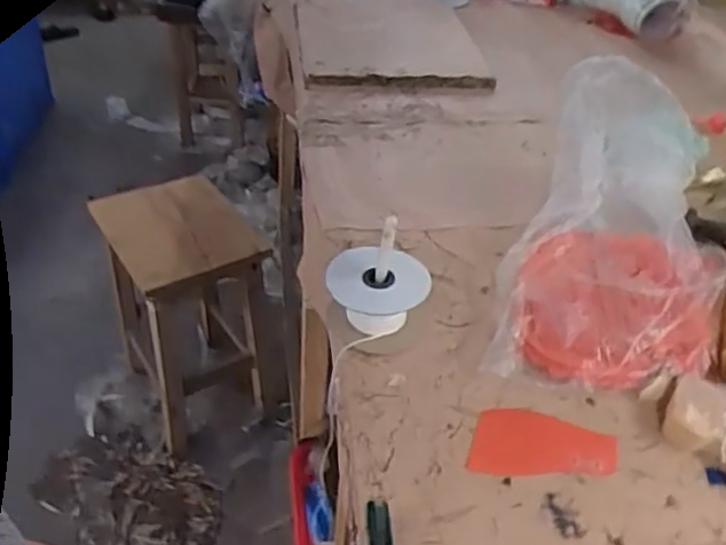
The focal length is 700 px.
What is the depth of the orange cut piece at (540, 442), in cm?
55.5
